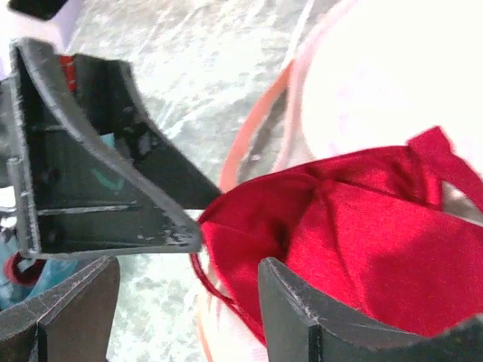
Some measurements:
| measured fingertip distance to the bra @ (x=392, y=253) | 0.118 m |
